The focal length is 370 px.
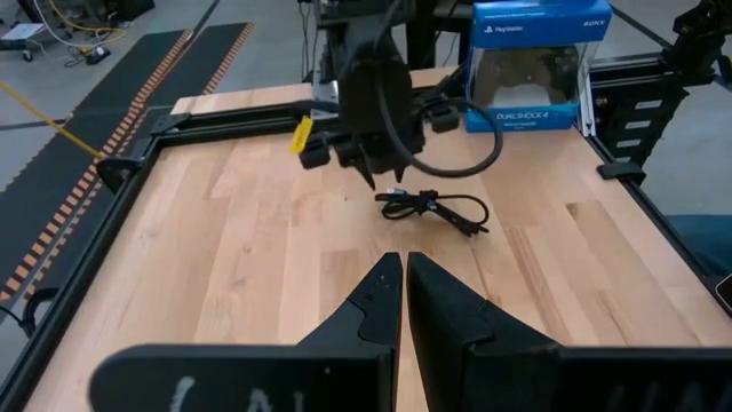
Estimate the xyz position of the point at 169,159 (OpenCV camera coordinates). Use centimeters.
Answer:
(-34.9, -8.8, 64.6)

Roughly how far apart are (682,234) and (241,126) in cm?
68.6

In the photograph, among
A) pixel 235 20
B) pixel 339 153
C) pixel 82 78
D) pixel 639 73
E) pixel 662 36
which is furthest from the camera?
pixel 235 20

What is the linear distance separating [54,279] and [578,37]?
1.975 metres

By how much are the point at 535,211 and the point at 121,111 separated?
2852 mm

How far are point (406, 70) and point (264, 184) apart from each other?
14.04 inches

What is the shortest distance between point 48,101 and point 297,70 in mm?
1881

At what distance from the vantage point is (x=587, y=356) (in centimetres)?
3.5

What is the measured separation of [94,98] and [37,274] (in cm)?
166.6

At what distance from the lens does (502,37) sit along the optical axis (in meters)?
0.506

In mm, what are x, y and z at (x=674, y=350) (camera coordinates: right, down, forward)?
(29, 13, 35)

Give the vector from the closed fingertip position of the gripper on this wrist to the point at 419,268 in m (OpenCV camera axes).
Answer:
(0.003, -0.004, -0.016)

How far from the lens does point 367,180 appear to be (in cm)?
44.7

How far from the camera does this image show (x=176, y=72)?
2.841 metres

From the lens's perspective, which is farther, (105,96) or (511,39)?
(105,96)

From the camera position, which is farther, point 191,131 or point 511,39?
point 191,131

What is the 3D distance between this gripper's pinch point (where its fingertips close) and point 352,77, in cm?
20.9

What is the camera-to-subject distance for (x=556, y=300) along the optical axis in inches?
15.76

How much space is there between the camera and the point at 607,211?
47.9 centimetres

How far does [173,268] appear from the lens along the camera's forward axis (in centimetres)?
47.9

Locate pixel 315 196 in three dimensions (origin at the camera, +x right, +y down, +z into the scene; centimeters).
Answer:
(-8.0, -2.0, 55.0)

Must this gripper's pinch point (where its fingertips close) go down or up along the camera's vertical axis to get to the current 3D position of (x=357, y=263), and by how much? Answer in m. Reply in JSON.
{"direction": "down", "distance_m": 0.047}

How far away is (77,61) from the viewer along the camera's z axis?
3.201 metres

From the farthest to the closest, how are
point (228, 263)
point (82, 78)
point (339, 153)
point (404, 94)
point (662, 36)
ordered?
point (82, 78)
point (662, 36)
point (228, 263)
point (339, 153)
point (404, 94)

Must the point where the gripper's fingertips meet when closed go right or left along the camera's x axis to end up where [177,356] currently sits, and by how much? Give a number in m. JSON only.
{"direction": "left", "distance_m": 0.028}

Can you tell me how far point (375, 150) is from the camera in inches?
14.25

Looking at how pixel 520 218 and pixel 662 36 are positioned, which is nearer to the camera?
pixel 520 218
